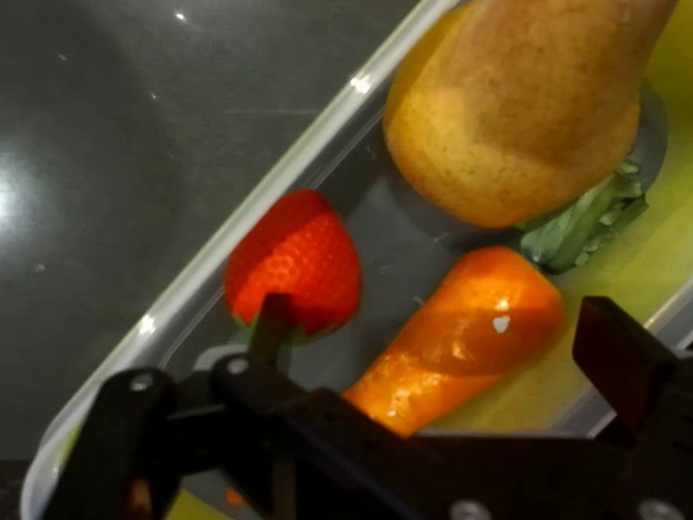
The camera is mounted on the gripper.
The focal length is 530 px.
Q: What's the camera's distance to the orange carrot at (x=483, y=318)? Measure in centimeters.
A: 17.1
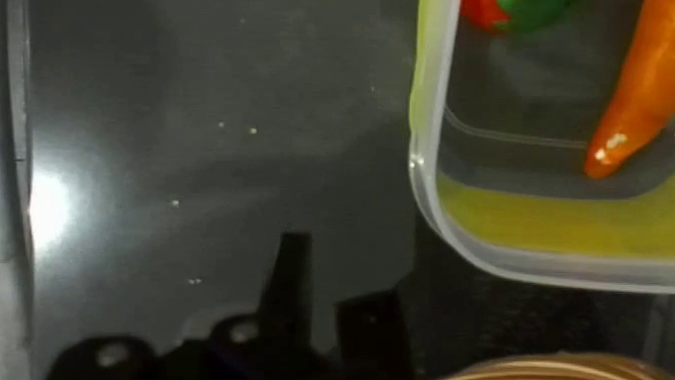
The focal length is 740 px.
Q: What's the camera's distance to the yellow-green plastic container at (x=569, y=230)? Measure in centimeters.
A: 21.9
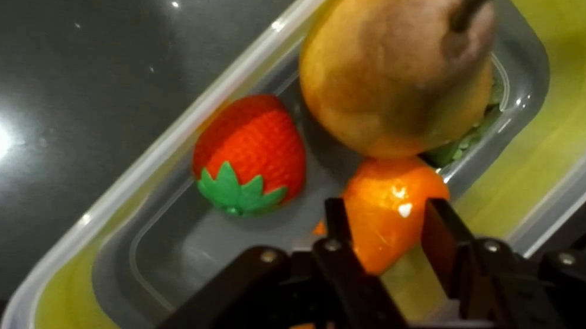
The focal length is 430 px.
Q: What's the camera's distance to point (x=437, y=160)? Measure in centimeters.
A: 20.6
